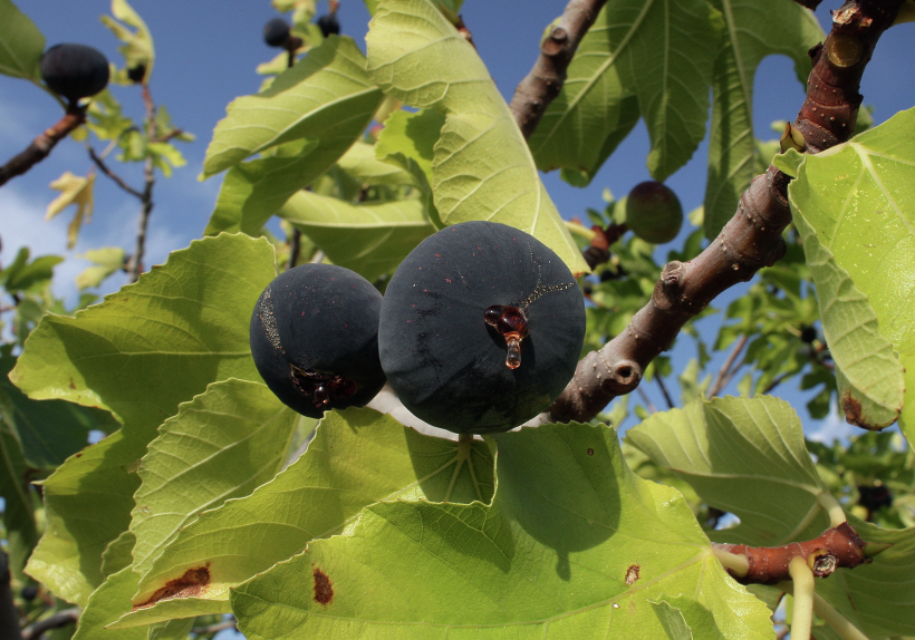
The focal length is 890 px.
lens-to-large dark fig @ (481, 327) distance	190 mm
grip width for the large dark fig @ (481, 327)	46 mm
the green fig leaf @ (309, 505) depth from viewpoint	221 mm
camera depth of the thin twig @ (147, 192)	771 mm
